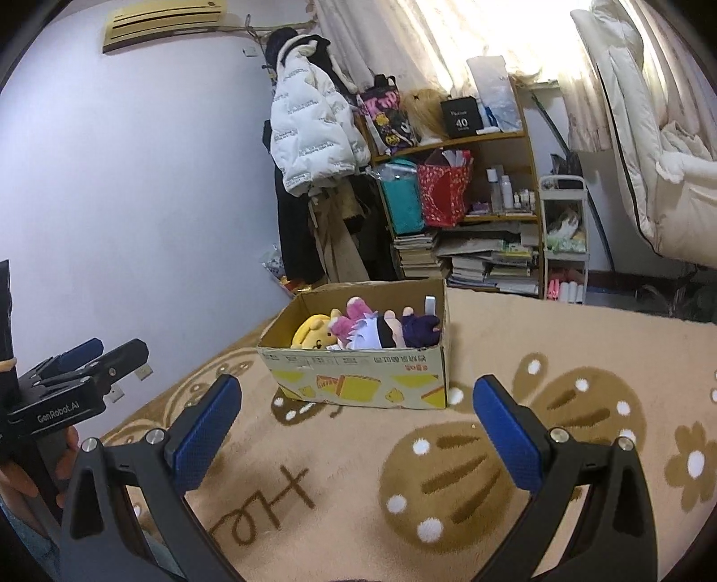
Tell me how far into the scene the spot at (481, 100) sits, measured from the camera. The z-distance from the camera to the spot at (481, 100) is 78.0 cm.
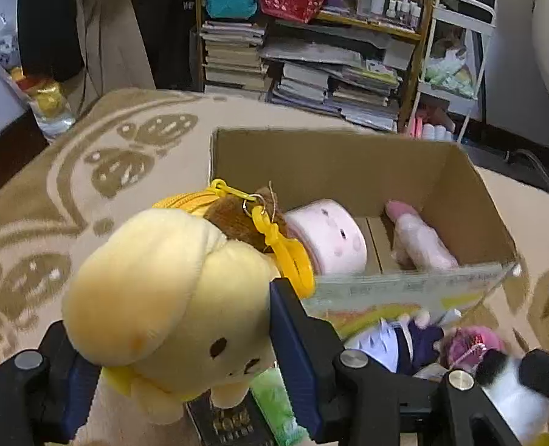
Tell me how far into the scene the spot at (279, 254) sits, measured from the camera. The z-distance from the camera to the spot at (279, 254) is 12.6 cm.
